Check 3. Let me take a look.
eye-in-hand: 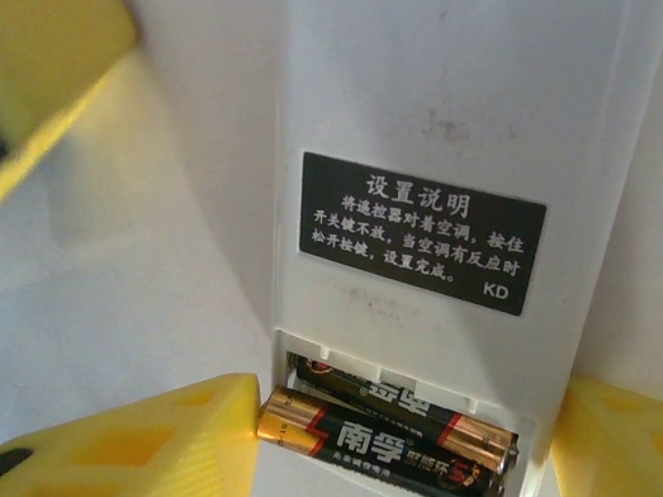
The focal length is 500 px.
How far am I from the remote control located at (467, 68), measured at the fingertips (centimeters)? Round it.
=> 6
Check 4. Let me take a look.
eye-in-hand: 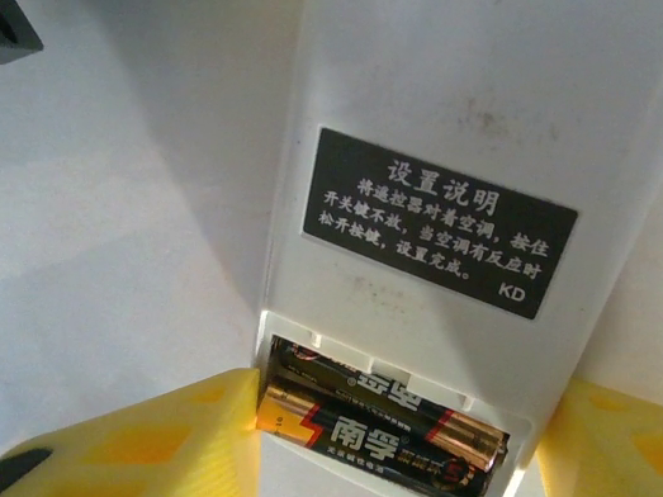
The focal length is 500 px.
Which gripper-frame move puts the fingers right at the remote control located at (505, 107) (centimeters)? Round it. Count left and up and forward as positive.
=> [-1, +6, -1]
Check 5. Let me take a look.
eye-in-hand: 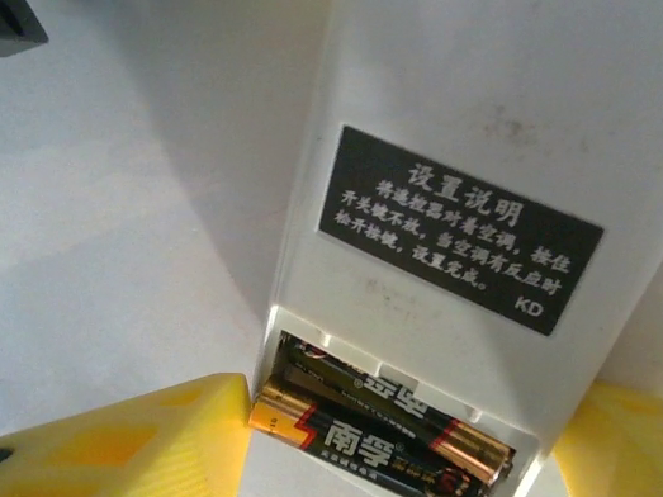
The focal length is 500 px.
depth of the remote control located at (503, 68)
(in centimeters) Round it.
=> 6
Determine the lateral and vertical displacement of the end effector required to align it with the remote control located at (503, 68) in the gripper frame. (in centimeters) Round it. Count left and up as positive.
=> [-1, +6]
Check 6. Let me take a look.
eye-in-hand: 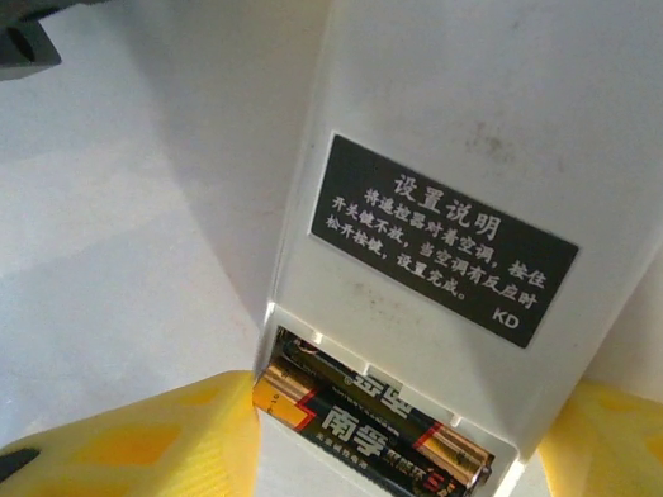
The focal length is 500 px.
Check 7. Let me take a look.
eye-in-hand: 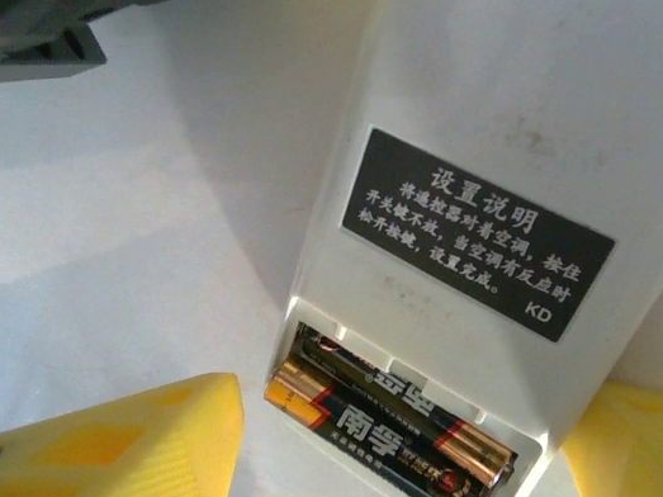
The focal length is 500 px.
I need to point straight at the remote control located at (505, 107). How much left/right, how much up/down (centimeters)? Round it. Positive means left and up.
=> [-1, +6]
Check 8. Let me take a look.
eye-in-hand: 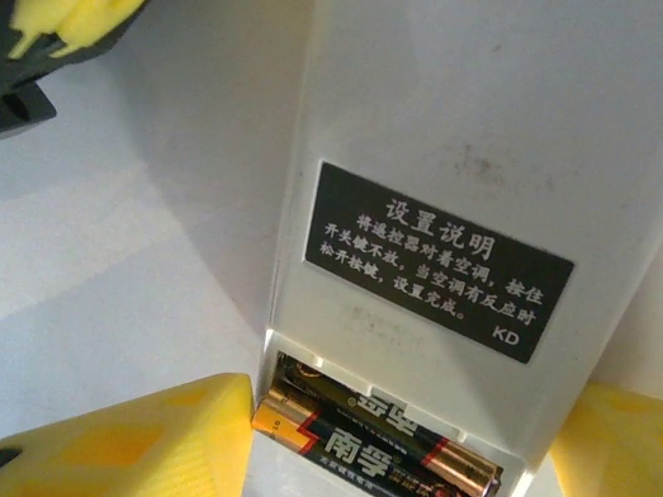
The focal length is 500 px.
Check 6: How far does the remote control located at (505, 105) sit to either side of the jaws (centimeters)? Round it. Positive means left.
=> -1
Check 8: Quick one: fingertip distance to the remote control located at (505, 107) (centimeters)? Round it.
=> 6
